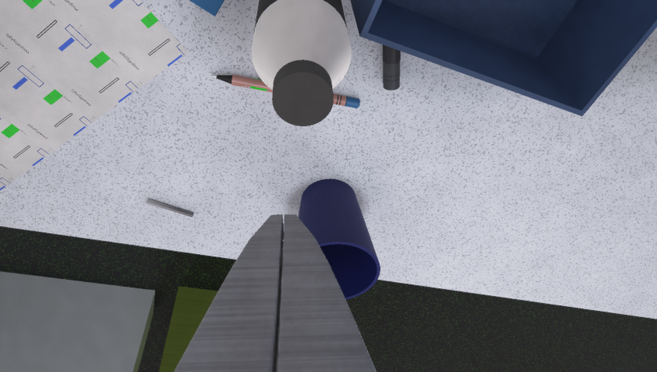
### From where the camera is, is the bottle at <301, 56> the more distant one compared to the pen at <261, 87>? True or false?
False.

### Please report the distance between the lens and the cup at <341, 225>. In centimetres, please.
41.4 cm.

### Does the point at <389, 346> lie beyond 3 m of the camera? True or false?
False.

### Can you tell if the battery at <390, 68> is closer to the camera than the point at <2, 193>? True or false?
True.

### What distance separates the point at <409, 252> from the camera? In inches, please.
21.9 in.

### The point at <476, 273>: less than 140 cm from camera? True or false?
True.

